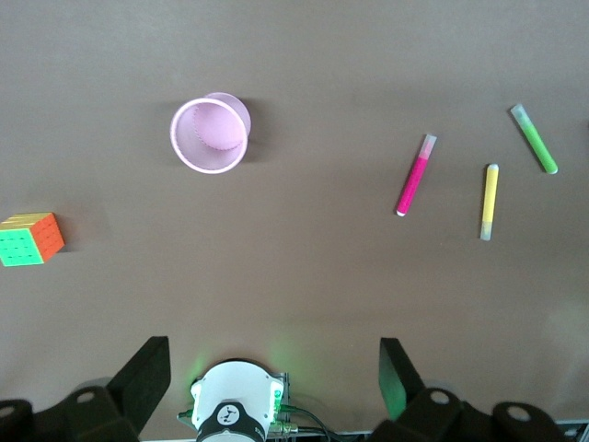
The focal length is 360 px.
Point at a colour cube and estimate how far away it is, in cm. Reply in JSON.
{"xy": [30, 238], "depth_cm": 51.2}
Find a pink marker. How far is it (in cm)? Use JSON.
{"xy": [414, 175], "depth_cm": 55.0}
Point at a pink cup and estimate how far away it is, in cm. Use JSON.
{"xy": [210, 134], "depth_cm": 51.0}
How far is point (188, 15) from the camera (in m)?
0.451
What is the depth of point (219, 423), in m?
0.629
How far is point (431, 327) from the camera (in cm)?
69.3
